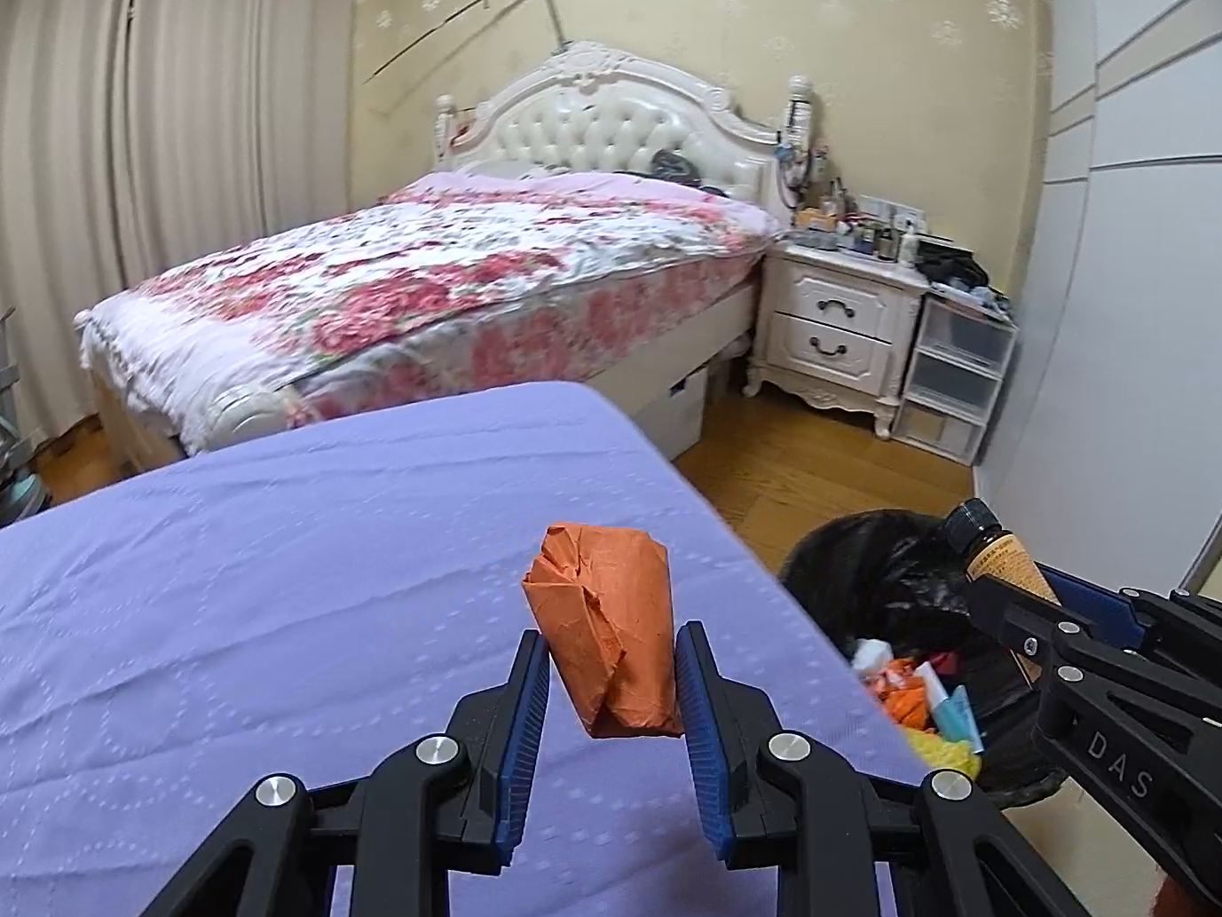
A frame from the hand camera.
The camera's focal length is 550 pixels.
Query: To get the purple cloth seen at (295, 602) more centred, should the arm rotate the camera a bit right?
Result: No.
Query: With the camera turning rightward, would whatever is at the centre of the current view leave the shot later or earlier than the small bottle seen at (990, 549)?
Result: Earlier.
